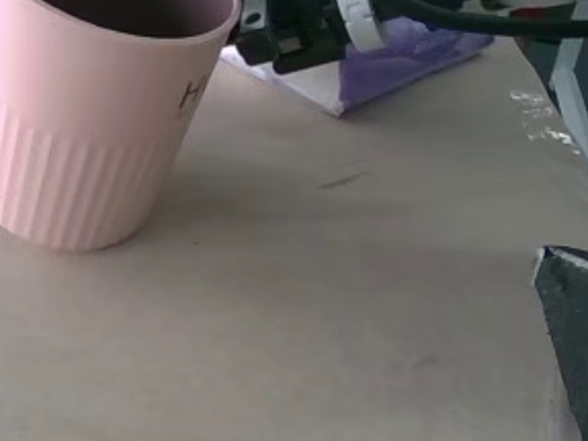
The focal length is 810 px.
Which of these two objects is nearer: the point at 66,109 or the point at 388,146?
the point at 66,109

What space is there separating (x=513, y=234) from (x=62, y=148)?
0.187m

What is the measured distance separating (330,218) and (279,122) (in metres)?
0.082

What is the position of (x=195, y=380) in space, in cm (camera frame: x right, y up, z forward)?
(-3.2, -5.2, 26.2)

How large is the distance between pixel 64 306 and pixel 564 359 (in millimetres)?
212

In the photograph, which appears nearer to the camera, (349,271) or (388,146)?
(349,271)

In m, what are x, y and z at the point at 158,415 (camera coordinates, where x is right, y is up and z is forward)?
(-0.042, -0.061, 0.249)

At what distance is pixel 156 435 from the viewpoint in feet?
0.797

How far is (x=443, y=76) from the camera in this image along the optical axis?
0.459 metres

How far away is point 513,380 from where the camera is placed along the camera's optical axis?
27.8 cm

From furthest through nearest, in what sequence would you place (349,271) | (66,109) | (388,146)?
(388,146) > (349,271) > (66,109)

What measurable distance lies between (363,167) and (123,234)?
0.121m

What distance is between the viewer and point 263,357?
0.273m

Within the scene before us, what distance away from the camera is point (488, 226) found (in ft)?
1.142

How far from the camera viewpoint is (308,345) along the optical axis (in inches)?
11.03

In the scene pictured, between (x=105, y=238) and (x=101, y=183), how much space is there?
0.030 meters

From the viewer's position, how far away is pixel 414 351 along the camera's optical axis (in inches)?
11.15

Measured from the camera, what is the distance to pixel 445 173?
1.245 feet

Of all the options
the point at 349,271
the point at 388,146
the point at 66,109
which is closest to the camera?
the point at 66,109

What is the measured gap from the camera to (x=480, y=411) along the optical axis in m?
0.265

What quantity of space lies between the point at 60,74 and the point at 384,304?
14.1cm

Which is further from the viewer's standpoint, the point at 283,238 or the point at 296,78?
the point at 296,78

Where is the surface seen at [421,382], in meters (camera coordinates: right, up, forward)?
(0.041, -0.053, 0.272)
